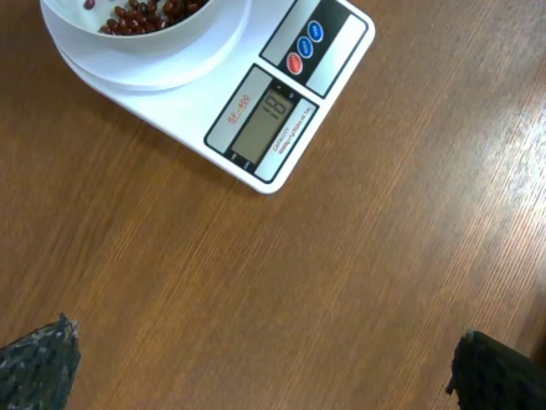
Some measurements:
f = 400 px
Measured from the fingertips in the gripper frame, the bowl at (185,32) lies 5 cm left, 6 cm up and 18 cm forward.
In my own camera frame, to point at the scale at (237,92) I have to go up.
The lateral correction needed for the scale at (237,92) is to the left.
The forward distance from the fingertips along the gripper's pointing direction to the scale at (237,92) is 22 cm.
